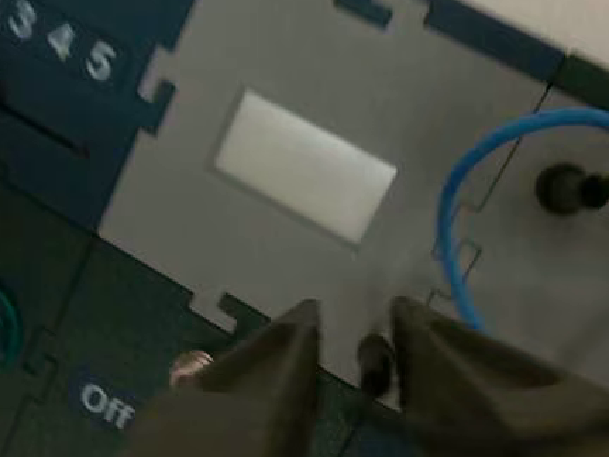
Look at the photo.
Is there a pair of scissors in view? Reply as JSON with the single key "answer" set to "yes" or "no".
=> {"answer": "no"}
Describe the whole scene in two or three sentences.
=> The camera looks down past two blurry gripper fingers at a board made of interlocking grey, dark blue and dark green panels. A white rectangular piece sits on the grey panel, and a blue cable curves in from the right near a black cylindrical part. Some white lettering and numbers are printed on the darker panels.
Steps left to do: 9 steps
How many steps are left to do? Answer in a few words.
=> 9 steps
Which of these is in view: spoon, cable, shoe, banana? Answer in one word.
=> Cable
Say whether the point at x=375, y=364 is located less than 30 centimetres from the camera that shot this. (Y/N)
=> Y
